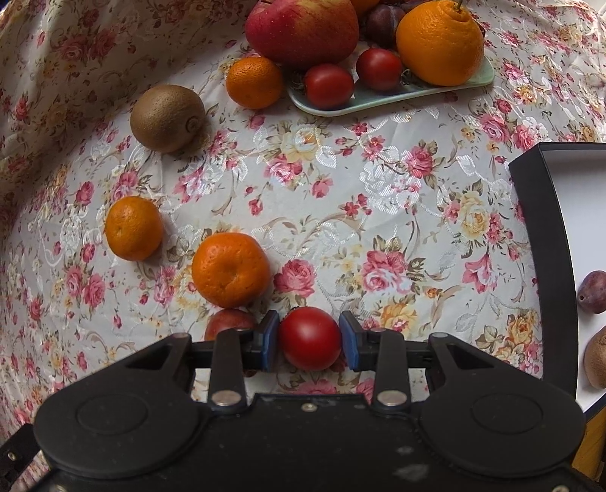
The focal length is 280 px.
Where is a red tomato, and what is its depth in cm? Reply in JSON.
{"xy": [310, 337], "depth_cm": 12.0}
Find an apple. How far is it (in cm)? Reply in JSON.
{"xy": [303, 27], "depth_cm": 13.1}
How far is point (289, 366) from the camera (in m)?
0.161
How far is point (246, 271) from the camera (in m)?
0.144
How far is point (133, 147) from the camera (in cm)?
18.9
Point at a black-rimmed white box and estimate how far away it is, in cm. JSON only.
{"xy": [545, 265], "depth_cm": 14.4}
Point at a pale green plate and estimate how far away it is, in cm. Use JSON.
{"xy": [398, 97], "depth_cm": 17.4}
